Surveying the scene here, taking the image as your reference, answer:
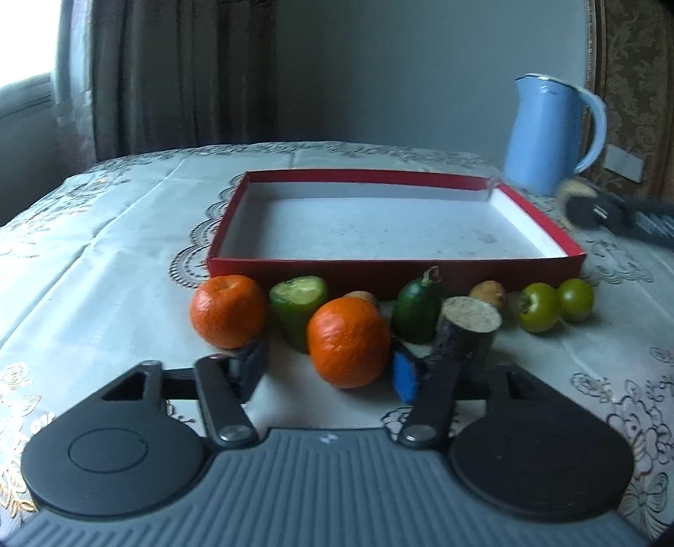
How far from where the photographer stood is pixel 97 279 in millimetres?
209

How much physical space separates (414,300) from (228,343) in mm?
103

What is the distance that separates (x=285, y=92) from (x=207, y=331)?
1275 mm

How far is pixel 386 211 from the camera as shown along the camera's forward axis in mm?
324

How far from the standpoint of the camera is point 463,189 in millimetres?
363

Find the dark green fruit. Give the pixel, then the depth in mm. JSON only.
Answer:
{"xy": [415, 312], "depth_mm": 166}

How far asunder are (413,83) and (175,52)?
837mm

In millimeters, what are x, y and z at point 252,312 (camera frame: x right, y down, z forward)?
(-40, 23, 159)

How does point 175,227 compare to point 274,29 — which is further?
point 274,29

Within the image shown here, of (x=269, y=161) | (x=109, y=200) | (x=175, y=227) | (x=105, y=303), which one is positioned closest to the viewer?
(x=105, y=303)

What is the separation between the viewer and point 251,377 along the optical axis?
0.364 feet

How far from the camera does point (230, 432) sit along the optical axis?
0.062m

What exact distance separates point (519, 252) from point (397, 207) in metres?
0.141

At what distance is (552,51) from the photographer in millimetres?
687

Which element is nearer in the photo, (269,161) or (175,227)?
(175,227)

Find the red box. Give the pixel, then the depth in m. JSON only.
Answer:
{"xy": [396, 269], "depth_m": 0.189}

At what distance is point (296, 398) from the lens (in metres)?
0.142

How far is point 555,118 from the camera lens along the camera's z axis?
40.8 cm

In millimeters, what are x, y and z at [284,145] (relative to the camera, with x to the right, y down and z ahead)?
(-90, -244, 591)

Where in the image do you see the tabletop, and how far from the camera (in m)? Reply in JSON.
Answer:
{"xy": [105, 274], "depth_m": 0.215}

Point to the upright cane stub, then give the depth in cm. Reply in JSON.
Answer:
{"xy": [466, 333], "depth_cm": 14.1}
